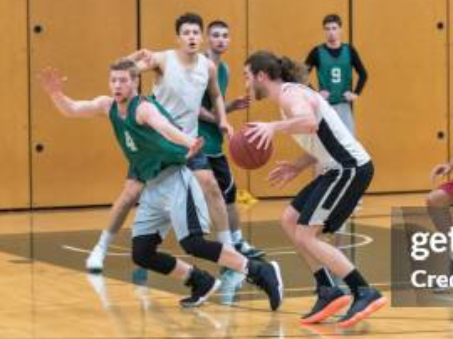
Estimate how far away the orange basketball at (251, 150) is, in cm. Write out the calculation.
Edge pixels: (229, 142), (268, 161)
Physical size ~ 23.4 cm
Apparent size = sqrt((268 - 229)**2 + (161 - 142)**2) = 43 px
Focal length ~ 2600 px
Depth = focal length * physical size / apparent size = 2600 * 23.4 / 43 = 1414.9 cm
